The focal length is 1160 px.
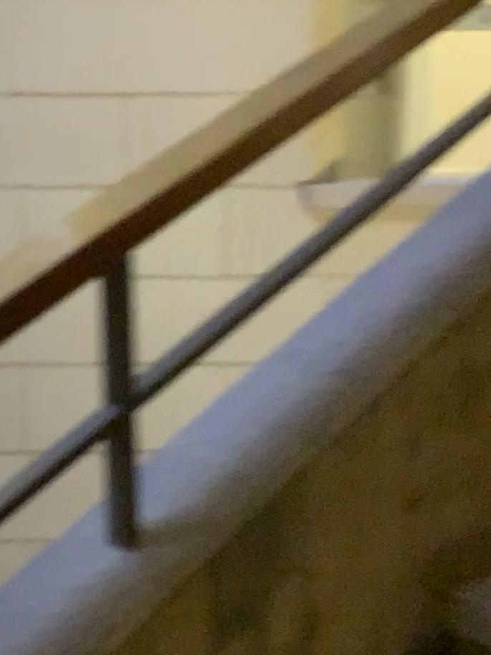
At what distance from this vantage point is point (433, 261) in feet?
6.61

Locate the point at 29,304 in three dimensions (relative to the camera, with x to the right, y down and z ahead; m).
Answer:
(-0.25, -0.03, 1.34)

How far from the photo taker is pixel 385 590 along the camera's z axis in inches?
69.2

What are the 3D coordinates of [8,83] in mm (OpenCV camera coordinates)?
(-1018, -1047, 4903)

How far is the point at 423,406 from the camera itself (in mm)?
1786

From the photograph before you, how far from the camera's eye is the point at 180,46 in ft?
16.2

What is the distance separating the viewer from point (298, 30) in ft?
16.4

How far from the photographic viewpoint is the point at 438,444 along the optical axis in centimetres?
182

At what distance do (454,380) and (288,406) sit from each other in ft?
0.92

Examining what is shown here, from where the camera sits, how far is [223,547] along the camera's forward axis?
1.52 m

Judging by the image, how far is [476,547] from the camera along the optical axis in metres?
1.92

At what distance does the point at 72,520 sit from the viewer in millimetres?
1655

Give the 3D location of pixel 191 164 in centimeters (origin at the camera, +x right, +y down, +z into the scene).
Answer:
(-7, -21, 148)
